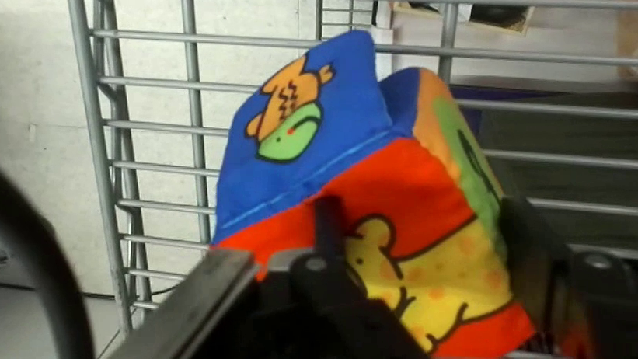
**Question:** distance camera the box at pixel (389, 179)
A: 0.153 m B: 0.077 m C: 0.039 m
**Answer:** A

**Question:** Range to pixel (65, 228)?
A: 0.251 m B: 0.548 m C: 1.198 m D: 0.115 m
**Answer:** C

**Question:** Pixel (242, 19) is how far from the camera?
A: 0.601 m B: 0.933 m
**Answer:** B

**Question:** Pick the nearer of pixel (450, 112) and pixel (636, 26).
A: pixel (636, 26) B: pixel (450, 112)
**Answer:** B

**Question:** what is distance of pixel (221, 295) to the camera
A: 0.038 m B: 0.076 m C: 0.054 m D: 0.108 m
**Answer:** D

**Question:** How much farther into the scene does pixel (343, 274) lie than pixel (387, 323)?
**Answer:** 0.023 m

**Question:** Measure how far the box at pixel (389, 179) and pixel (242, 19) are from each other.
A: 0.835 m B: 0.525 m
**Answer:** A

